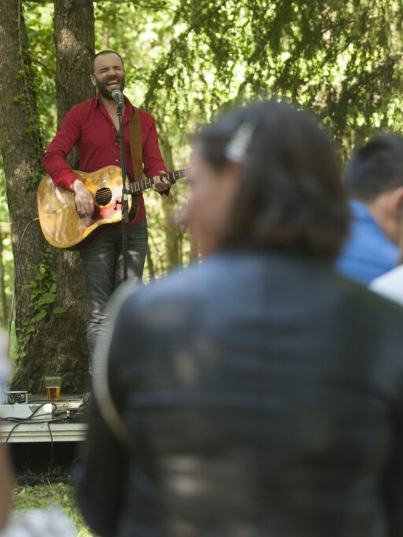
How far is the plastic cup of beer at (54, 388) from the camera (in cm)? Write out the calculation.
Opposite edges: (53, 376), (53, 401)
Physical size: about 17.5 cm
Size in pixels = 401 - 376 = 25 px
Focal length: about 950 px
Distance = focal length * physical size / size in pixels = 950 * 17.5 / 25 = 665.0 cm
